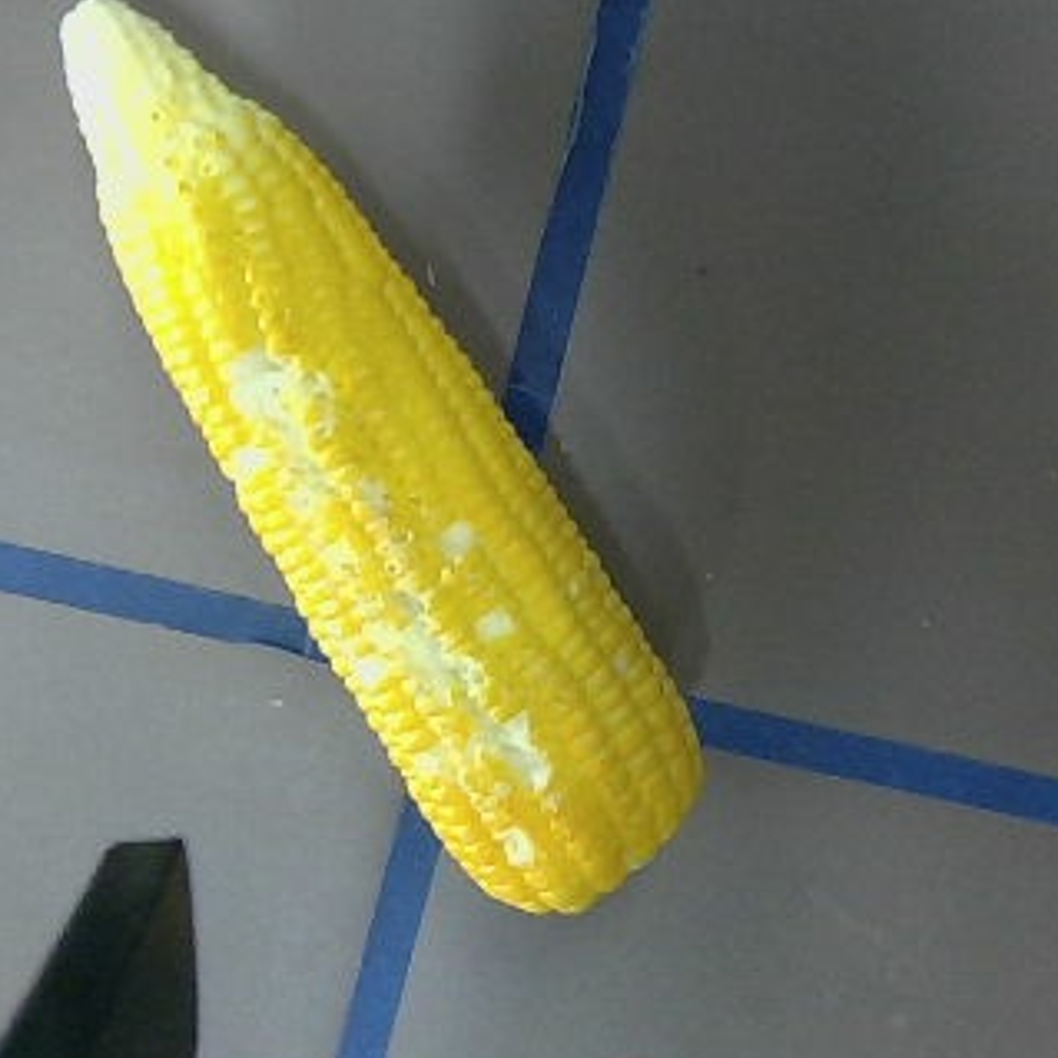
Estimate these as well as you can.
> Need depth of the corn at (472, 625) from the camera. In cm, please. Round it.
27 cm.
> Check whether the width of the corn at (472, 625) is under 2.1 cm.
no
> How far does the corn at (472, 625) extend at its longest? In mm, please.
around 187 mm
